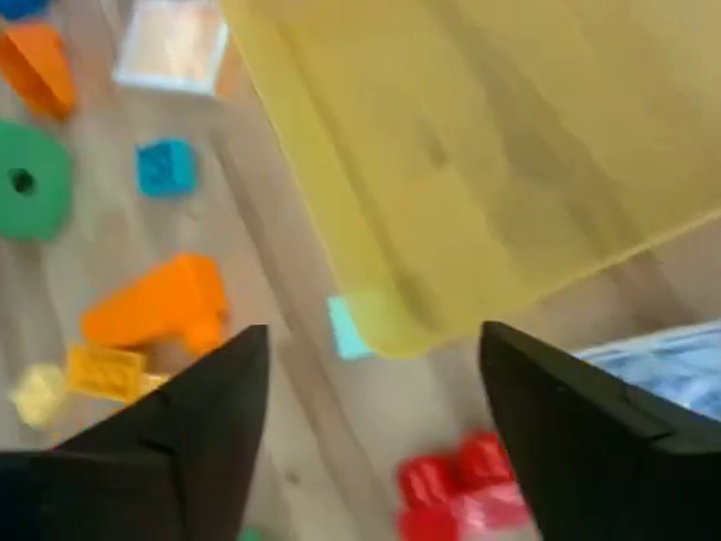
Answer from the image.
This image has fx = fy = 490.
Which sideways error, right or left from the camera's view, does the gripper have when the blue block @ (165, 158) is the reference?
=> right
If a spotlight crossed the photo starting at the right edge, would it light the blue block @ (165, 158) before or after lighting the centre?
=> after
